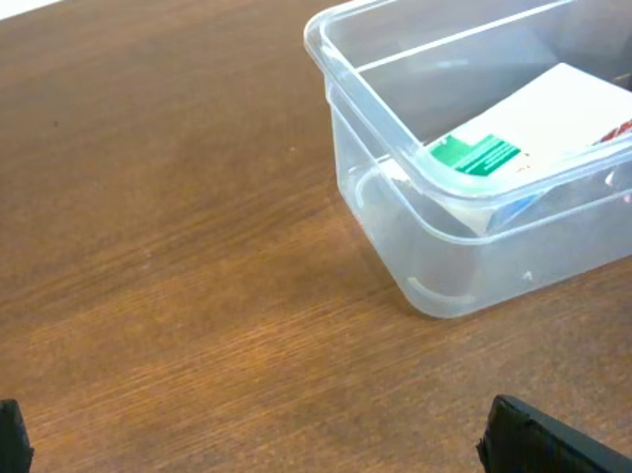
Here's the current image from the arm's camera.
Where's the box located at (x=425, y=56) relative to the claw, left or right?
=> right
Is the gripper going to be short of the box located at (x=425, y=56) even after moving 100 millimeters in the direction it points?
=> Yes.
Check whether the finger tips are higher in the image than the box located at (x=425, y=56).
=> No.
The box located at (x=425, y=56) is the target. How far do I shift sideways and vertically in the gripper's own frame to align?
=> 87 millimeters right; 58 millimeters up.
